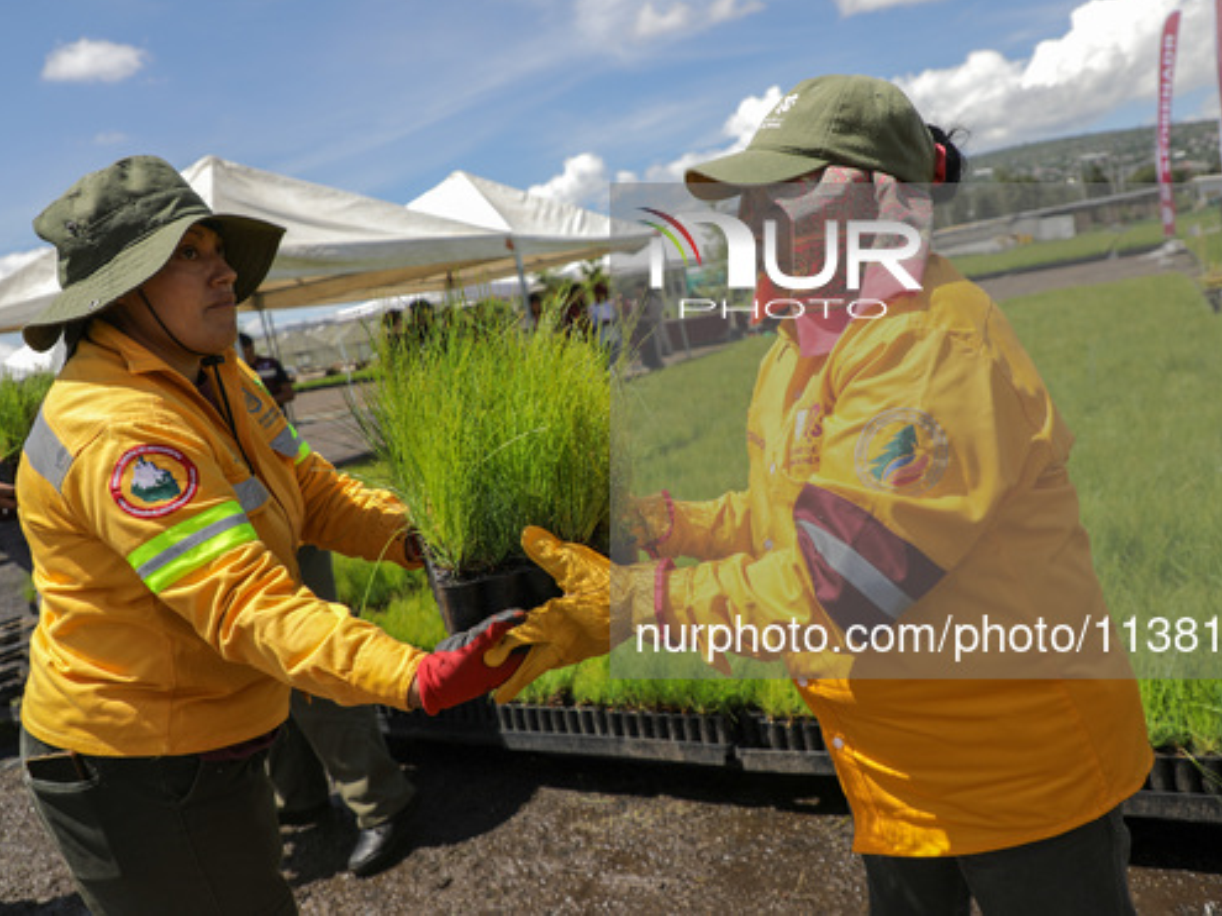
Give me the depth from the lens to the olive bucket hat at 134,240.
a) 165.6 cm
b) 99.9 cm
a)
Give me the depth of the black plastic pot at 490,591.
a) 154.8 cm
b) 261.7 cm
a)
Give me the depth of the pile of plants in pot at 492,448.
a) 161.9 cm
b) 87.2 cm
a)
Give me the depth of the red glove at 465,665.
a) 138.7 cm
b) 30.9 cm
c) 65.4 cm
a)
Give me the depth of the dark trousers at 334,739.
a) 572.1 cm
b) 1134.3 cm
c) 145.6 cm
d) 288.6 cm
d)
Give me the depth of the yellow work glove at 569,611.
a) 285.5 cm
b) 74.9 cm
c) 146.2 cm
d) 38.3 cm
c)
